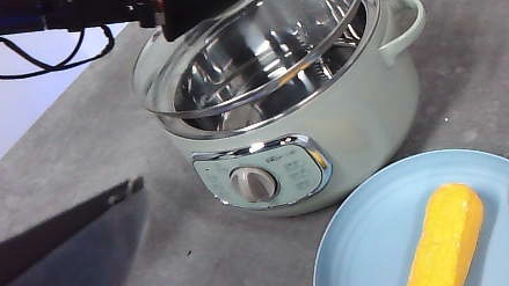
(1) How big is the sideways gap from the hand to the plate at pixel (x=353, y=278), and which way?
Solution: Close to 1.7 centimeters right.
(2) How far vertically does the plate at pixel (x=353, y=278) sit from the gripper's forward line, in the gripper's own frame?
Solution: Roughly 22.6 centimeters down.
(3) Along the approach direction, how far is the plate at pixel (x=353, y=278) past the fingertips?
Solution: About 22.7 centimeters.
